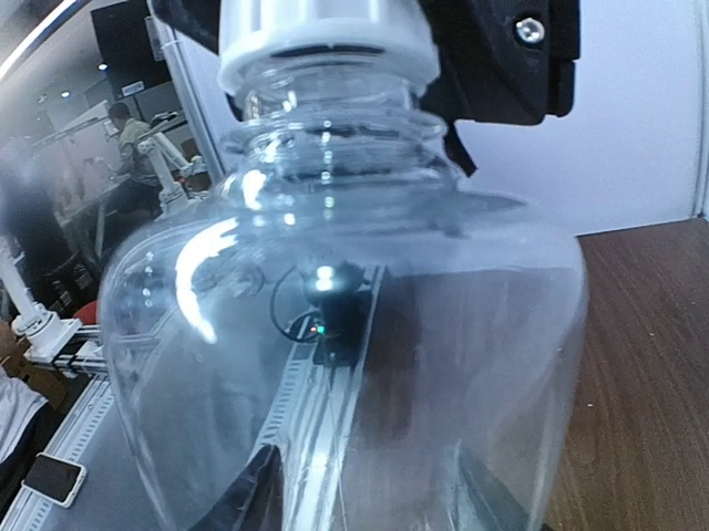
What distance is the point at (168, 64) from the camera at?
23.4 inches.
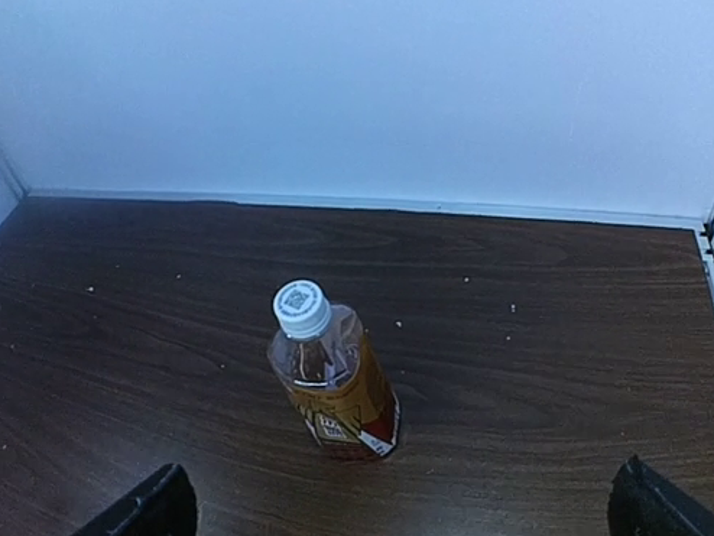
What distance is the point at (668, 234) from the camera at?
19.0 inches.
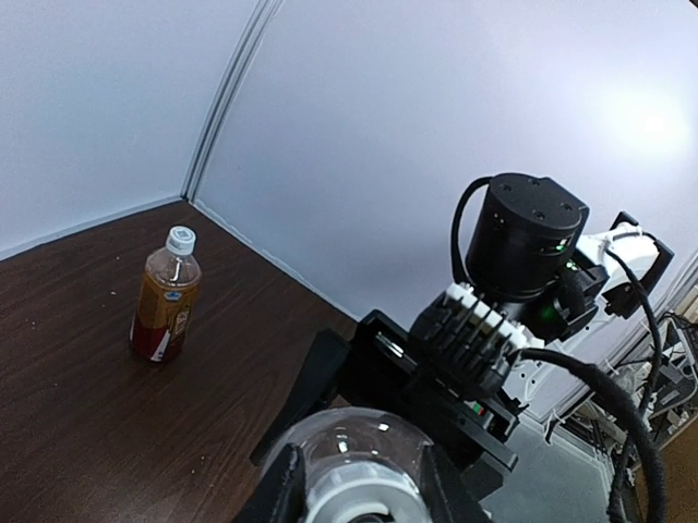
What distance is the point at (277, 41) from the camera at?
25.5 inches.
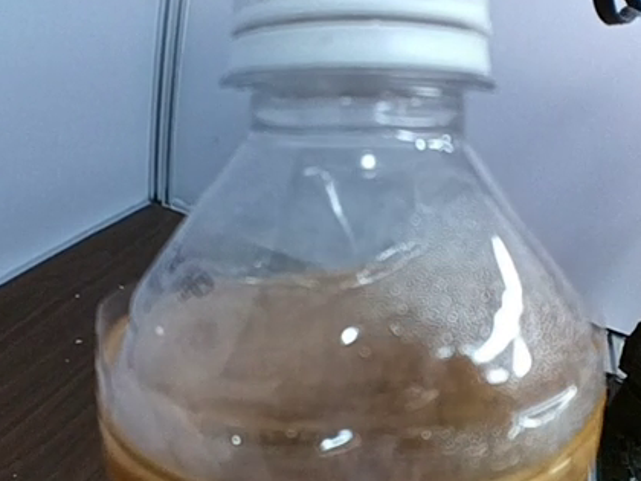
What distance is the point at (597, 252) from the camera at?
25.5 inches.
